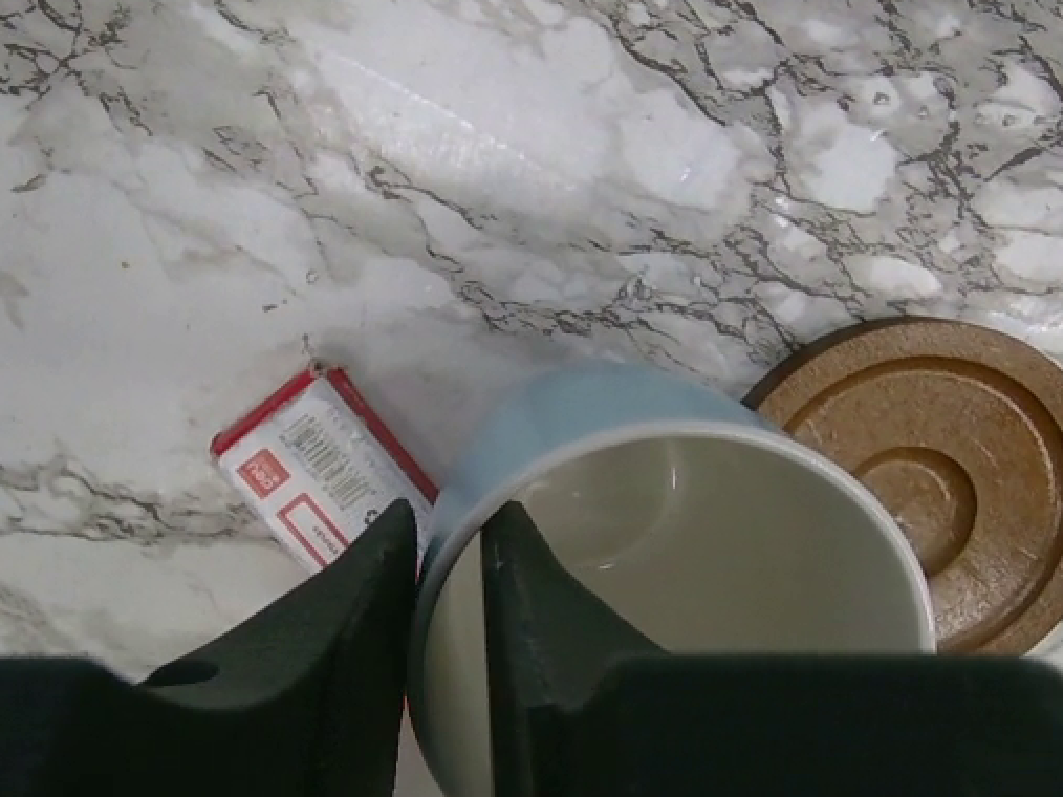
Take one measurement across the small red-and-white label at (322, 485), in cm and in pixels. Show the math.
Actual size: about 3.9 cm
Opposite edges: (270, 527), (390, 432)
Apparent size = sqrt((390 - 270)^2 + (527 - 432)^2) = 153 px
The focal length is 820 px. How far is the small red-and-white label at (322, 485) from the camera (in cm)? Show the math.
Depth = focal length * actual size / apparent size = 820 * 3.9 / 153 = 20.9 cm
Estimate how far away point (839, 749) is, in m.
0.032
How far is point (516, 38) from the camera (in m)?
0.200
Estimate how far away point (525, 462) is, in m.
0.121
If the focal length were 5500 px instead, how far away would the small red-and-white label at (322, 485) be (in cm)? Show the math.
Depth = focal length * actual size / apparent size = 5500 * 3.9 / 153 = 140.2 cm
